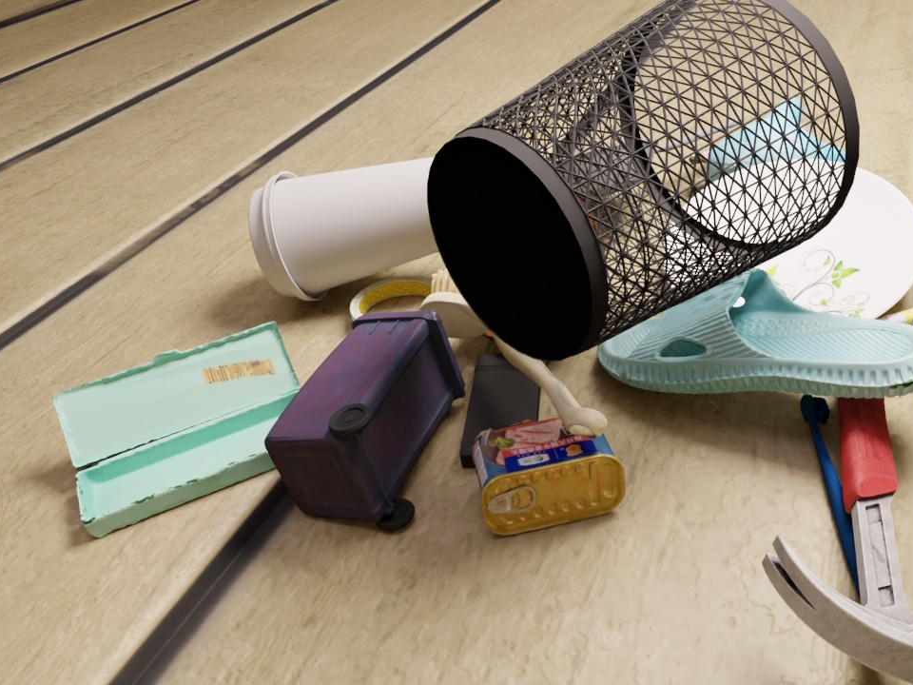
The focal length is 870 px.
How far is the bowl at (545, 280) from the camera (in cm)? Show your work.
Opposite edges: (536, 180), (536, 358)
Physical size across the view ≈ 16.2 cm
Apparent size = 358 − 180 = 178 px
Distance from the camera = focal length × physical size ÷ apparent size = 870 × 16.2 ÷ 178 = 79.2 cm
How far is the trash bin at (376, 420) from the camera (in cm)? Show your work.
Opposite edges: (411, 311), (324, 518)
Physical size across the view ≈ 17.0 cm
Apparent size = √((411 − 324)² + (518 − 311)²) = 225 px
Distance from the camera = focal length × physical size ÷ apparent size = 870 × 17.0 ÷ 225 = 65.7 cm
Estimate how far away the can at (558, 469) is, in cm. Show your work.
Opposite edges: (480, 498), (624, 470)
Physical size across the view ≈ 10.3 cm
Apparent size = √((624 − 480)² + (498 − 470)²) = 147 px
Distance from the camera = focal length × physical size ÷ apparent size = 870 × 10.3 ÷ 147 = 61.0 cm
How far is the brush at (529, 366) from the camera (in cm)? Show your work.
Opposite edges: (431, 278), (602, 435)
Physical size across the view ≈ 18.0 cm
Apparent size = √((602 − 431)² + (435 − 278)²) = 232 px
Distance from the camera = focal length × physical size ÷ apparent size = 870 × 18.0 ÷ 232 = 67.5 cm
